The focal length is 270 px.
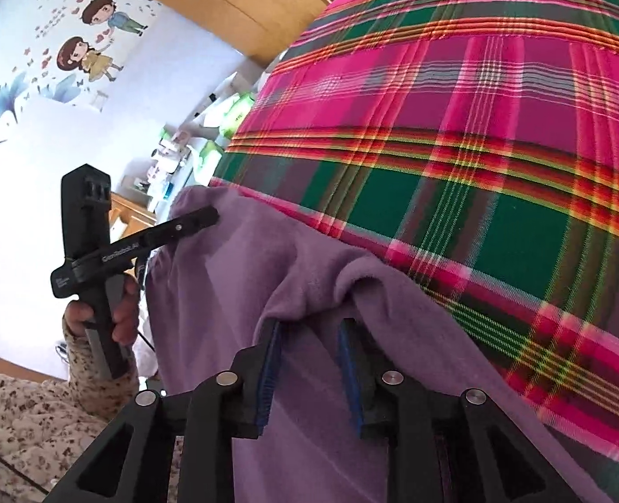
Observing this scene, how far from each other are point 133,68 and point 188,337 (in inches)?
61.79

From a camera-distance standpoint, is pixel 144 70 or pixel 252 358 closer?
pixel 252 358

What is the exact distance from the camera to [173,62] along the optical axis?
3.651 feet

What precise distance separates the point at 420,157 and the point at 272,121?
195mm

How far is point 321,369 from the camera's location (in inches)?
4.57

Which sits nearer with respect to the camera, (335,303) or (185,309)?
(335,303)

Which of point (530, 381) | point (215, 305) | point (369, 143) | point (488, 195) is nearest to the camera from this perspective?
point (530, 381)

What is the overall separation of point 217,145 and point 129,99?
96.7 centimetres

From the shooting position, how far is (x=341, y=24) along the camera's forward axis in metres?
0.260

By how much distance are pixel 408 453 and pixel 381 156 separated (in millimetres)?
148

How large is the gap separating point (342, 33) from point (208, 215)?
26.1cm

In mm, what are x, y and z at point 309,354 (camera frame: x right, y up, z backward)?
(0, -48, -122)

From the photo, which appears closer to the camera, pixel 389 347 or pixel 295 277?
pixel 389 347

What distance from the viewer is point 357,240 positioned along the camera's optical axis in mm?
145

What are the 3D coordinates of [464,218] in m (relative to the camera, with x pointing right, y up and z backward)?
(0.068, 0.015, -0.106)

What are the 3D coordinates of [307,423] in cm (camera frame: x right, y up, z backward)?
(-0.1, -7.7, -10.5)

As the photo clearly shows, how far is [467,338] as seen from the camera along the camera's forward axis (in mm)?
86

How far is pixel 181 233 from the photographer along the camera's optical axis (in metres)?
0.224

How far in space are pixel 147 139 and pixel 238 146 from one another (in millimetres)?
1307

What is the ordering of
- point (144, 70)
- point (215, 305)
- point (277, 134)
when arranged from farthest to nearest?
1. point (144, 70)
2. point (277, 134)
3. point (215, 305)

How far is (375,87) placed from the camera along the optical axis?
176 millimetres

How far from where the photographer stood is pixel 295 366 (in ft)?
0.397

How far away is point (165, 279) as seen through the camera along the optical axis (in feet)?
0.928
